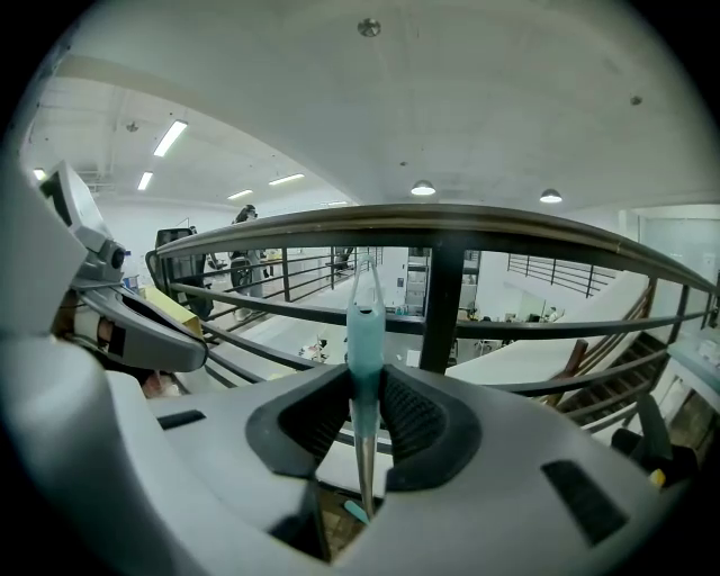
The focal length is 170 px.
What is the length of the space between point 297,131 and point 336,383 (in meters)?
2.680

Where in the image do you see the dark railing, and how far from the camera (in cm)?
(449, 218), 26.0 cm

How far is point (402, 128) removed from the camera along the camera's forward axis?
2.503 m

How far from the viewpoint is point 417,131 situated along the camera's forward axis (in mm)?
2522

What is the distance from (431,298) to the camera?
0.311 m

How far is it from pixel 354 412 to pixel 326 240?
11.96 inches

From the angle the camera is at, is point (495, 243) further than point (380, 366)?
Yes

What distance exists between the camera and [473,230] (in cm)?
25.5

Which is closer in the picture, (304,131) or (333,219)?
(333,219)

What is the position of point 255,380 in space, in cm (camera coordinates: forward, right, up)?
(58.1, -44.4, -40.1)

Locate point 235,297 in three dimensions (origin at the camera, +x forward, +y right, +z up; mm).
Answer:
(487, -423, -45)

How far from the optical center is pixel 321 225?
327mm

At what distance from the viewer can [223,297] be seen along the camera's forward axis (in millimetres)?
508

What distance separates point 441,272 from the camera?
29.6cm

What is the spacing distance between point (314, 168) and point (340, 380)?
3064mm

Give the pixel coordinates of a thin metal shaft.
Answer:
(366, 471)

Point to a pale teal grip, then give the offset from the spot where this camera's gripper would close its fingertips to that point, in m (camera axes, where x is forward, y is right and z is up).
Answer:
(363, 338), offset (-0.012, 0.007, 0.022)

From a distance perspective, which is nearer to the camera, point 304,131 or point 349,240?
point 349,240

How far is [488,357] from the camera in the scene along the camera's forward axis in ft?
5.835

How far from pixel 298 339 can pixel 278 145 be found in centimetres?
241.2
